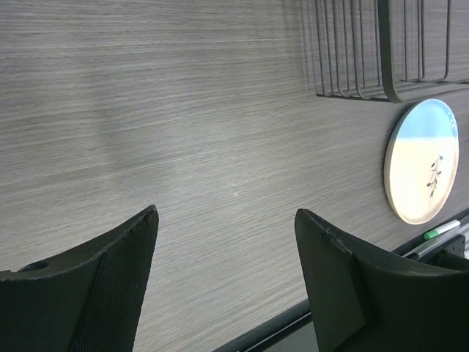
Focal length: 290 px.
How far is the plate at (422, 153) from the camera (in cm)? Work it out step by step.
True size ~ 20.5 cm
Opposite edges: (406, 221), (436, 99)
Size in pixels = sqrt((436 - 406)**2 + (221 - 99)**2) = 126 px
Distance from the camera = focal length * true size / size in pixels = 290 * 20.5 / 126 = 47.2 cm
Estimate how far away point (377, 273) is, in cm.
6.9
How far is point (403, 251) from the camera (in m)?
0.501
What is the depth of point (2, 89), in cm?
20.3
